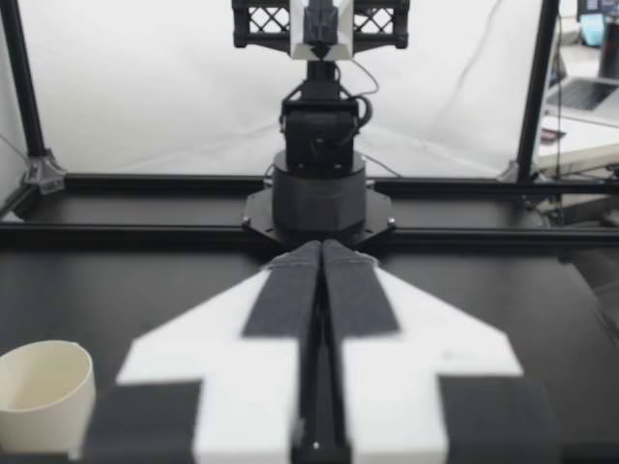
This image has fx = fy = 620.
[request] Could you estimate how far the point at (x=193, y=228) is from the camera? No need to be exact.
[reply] 73 centimetres
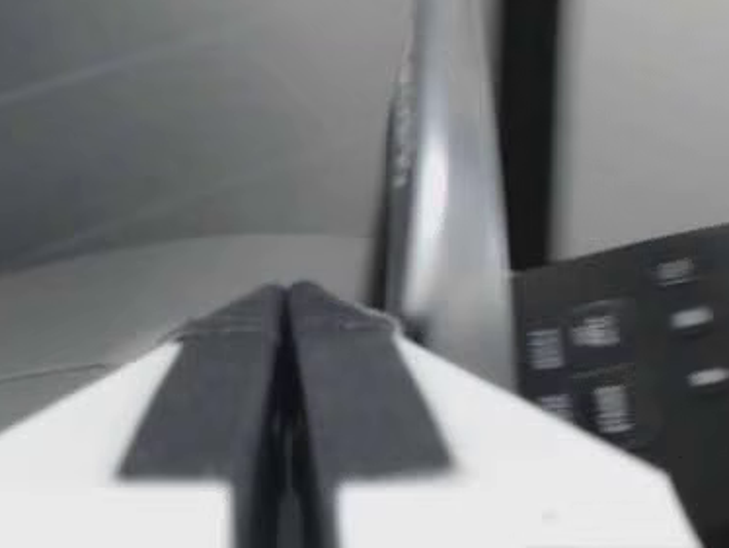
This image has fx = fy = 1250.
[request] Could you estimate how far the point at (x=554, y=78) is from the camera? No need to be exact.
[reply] 42 centimetres
